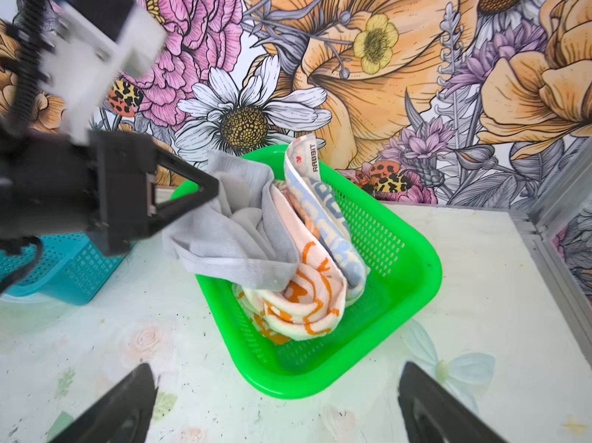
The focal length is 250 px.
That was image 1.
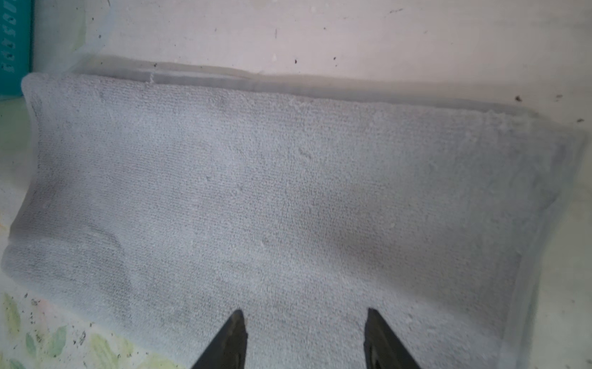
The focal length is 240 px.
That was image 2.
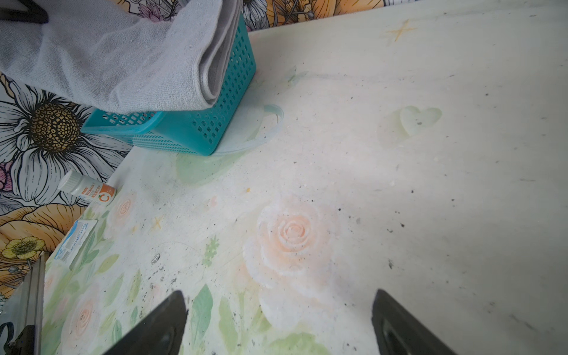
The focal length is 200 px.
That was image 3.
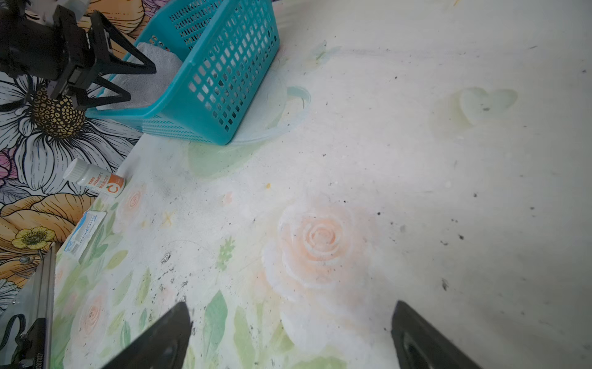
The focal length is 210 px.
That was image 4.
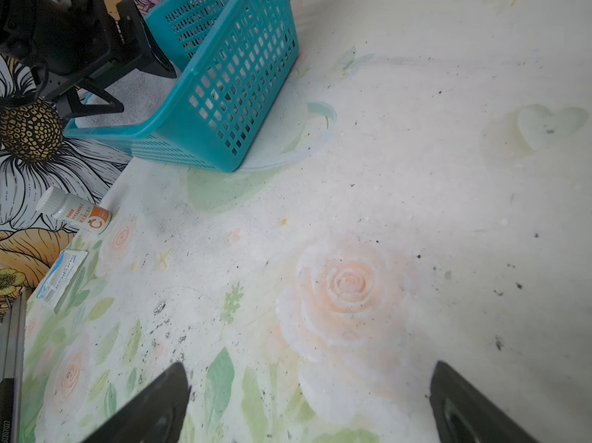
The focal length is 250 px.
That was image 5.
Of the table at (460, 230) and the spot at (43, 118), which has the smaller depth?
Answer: table at (460, 230)
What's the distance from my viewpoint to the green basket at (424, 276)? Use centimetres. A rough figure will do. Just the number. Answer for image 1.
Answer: 30
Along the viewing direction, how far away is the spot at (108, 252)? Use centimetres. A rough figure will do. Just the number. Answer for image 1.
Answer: 13
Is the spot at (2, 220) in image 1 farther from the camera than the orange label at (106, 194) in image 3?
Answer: No
